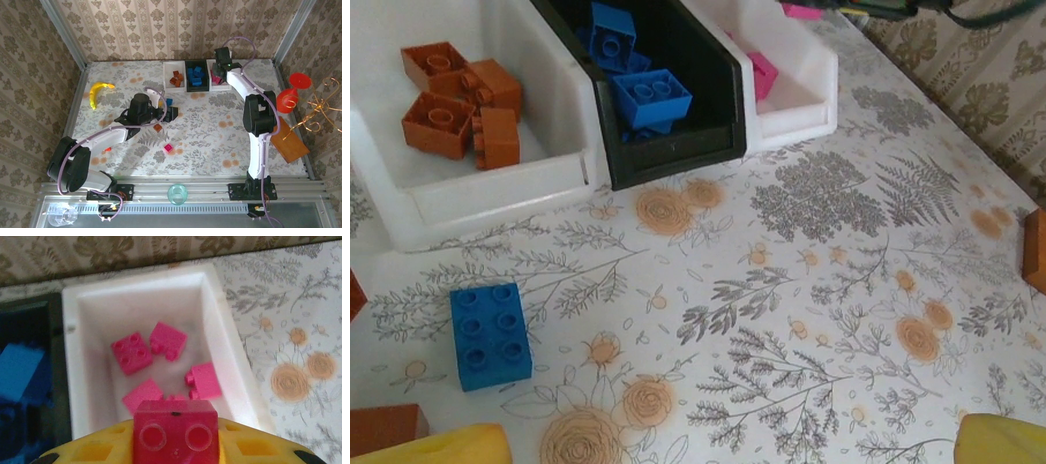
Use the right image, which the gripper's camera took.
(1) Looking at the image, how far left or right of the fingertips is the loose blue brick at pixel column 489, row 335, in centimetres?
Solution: About 11.6 cm to the left, I think.
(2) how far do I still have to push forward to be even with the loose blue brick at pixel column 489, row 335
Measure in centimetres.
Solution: 11.4 cm more.
